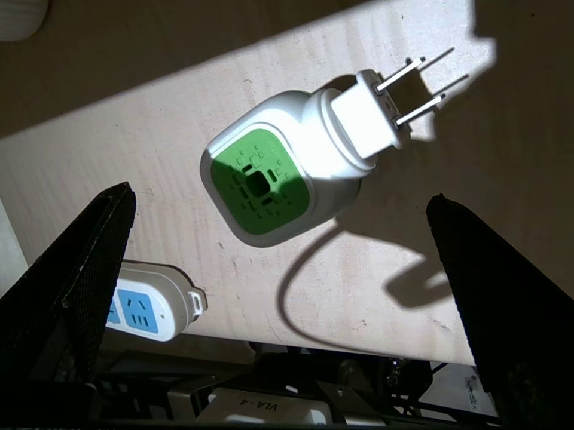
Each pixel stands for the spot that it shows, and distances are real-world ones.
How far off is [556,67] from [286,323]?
0.19 metres

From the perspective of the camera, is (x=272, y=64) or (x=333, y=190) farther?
(x=272, y=64)

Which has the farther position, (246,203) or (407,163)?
(407,163)

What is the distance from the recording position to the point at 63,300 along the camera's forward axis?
7.0 centimetres

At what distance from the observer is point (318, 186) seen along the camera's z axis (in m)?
0.14

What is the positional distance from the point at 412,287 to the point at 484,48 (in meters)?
0.12

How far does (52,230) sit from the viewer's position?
0.34m

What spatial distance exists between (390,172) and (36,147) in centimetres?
28.7

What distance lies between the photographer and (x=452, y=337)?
21.2 cm

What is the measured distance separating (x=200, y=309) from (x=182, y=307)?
0.02 m

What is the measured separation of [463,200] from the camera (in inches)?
7.50

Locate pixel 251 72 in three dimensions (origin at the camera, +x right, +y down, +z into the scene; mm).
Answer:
(-20, -78, 210)

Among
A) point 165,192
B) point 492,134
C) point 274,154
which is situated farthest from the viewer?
point 165,192

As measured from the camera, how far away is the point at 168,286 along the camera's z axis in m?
0.27

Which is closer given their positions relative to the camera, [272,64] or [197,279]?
[272,64]

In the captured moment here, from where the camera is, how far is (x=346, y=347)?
0.24 meters

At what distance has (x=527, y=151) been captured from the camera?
174 mm

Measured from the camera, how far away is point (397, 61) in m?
0.18

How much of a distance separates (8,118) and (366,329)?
33.1 cm

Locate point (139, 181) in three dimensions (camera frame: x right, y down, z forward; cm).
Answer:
(-10.8, -2.4, 27.1)

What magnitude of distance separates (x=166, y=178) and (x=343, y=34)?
14.6 centimetres

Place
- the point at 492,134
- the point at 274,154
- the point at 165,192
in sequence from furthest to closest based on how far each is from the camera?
the point at 165,192 > the point at 492,134 > the point at 274,154

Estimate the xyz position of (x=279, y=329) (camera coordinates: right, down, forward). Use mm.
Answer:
(-6, 78, 262)
